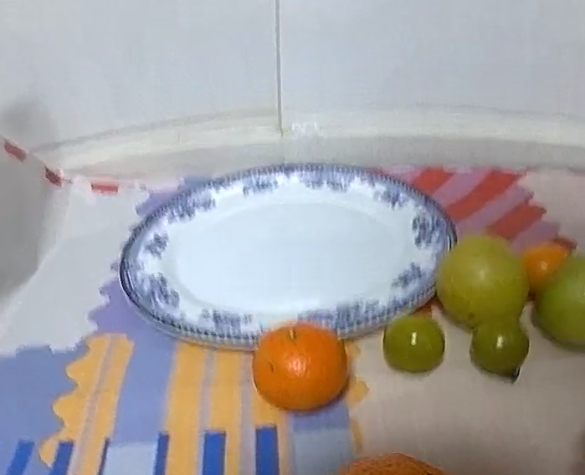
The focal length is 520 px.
- Checking: how far is pixel (233, 435) from my camera right now?
- 21.0 cm
- camera to pixel (360, 446) distance pls
- 19.8 cm
- Does pixel (500, 292) appear closer to the camera than pixel (547, 165) in this picture? True or false?
- True
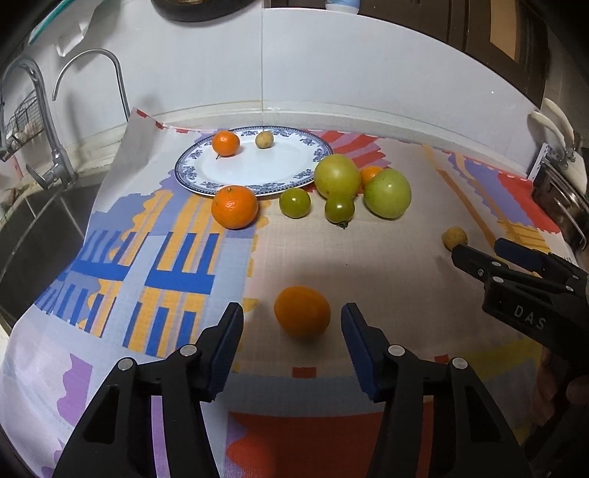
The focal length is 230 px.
- Checking: how far is pixel (189, 356) from my camera right now?
- 6.9 cm
- camera to pixel (395, 109) distance pls
- 32.6 cm
- Does pixel (109, 242) appear closer to the camera than pixel (238, 99) in this picture? True or false?
- True
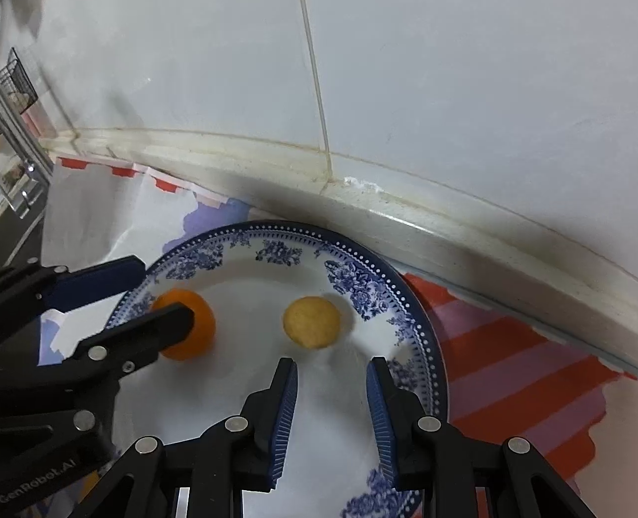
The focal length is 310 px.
- Checking: how far is pixel (559, 189) from my camera right now?
- 9.4 cm
- camera to pixel (322, 489) distance pls
- 11.2 cm
- Does pixel (477, 384) appear closer to the camera than pixel (355, 188) in this picture? True or false?
- True
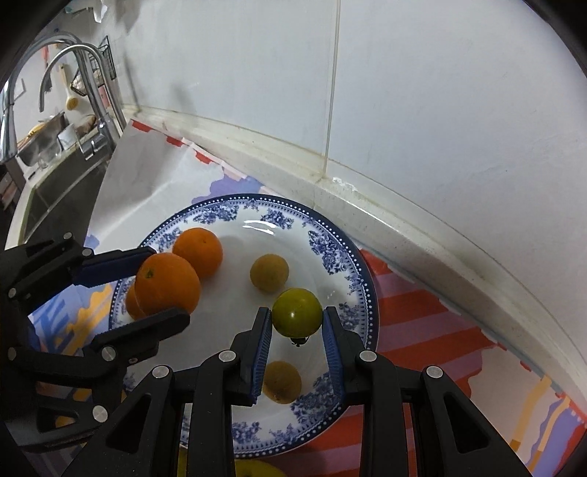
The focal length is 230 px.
- Checking: how far is pixel (128, 320) from my camera right now?
- 14.3 cm
- camera to pixel (225, 352) distance pls
- 7.8 cm
- Does pixel (416, 172) appear closer to the camera than pixel (134, 209) in this picture? True or false?
- True
